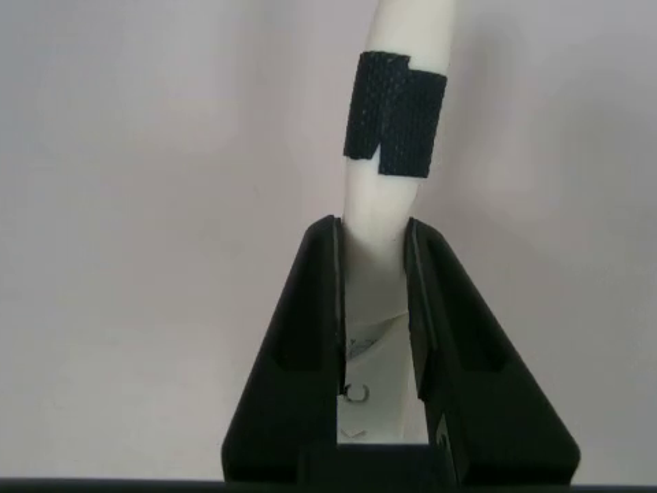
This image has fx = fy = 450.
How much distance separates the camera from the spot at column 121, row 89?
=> Approximately 234 millimeters
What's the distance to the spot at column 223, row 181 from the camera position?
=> Approximately 228 millimeters
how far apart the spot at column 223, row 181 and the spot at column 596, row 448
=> Approximately 228 millimeters
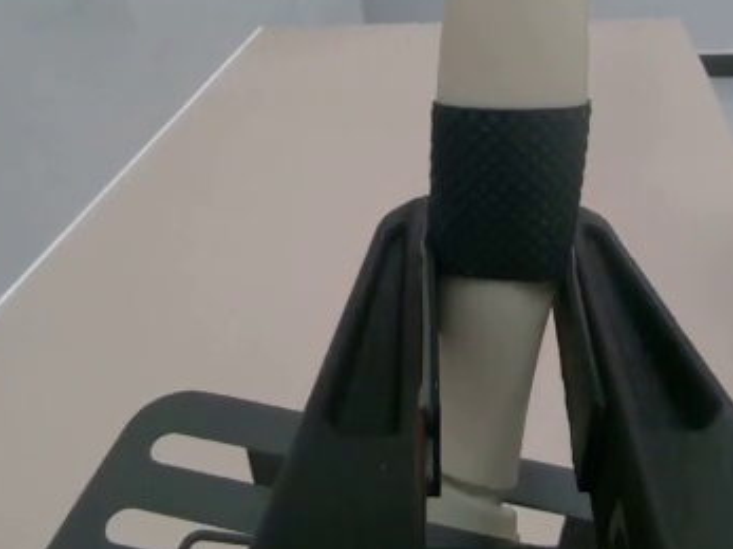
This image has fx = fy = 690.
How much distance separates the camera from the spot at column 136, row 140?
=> Approximately 756 millimeters
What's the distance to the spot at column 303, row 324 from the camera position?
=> Approximately 513 millimeters
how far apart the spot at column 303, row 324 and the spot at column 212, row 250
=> Approximately 140 millimeters
